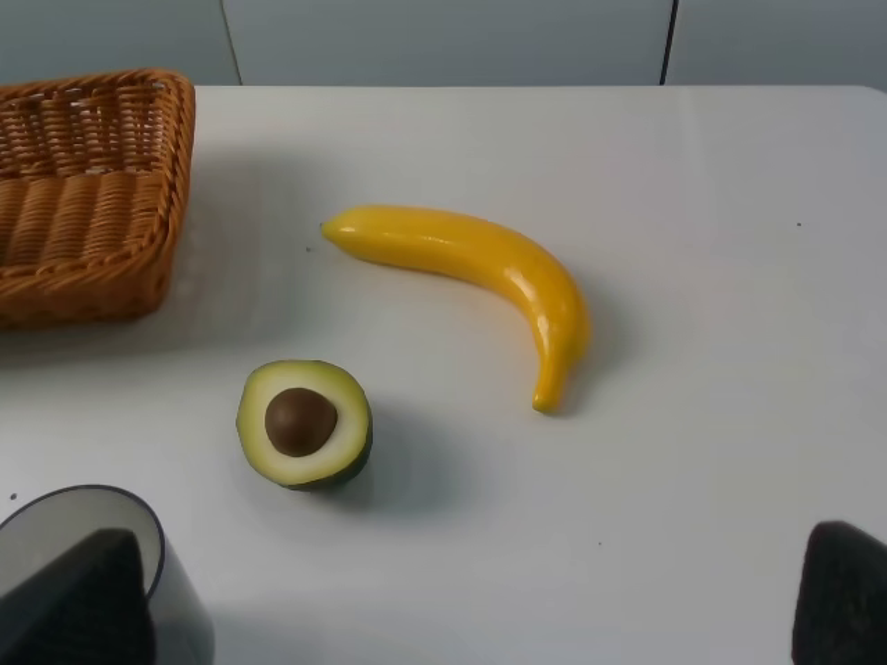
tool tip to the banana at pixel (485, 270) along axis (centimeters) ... 37.5
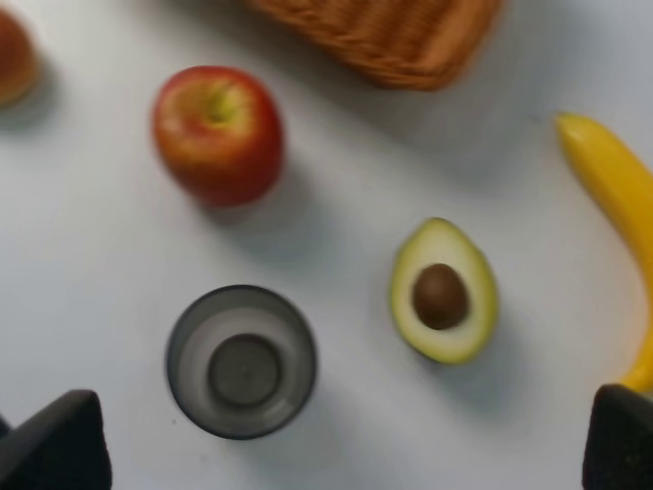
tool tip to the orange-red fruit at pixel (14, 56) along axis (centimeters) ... 29.1
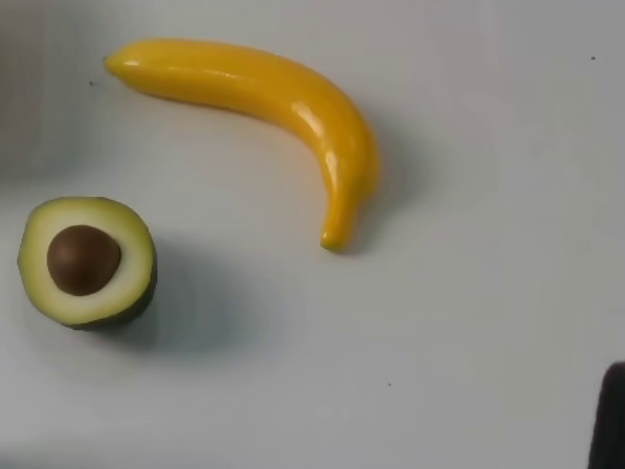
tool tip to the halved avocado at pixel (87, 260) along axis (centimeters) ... 25.0
